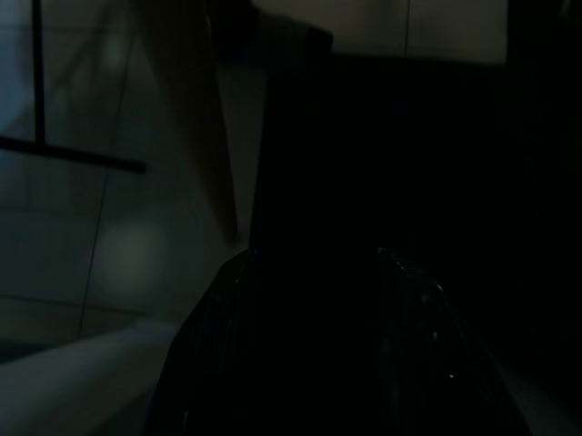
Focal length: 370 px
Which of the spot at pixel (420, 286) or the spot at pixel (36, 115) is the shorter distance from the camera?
the spot at pixel (420, 286)
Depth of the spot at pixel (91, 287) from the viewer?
~0.718 metres
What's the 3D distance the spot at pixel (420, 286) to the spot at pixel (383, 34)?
~0.805 metres
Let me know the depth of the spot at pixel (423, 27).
~0.753 metres
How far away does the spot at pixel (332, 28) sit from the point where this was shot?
~0.763 metres
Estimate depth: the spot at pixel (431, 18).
~0.755 metres
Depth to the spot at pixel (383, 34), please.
~0.755 metres
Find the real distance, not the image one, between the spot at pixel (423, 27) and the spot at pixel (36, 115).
~0.793 metres
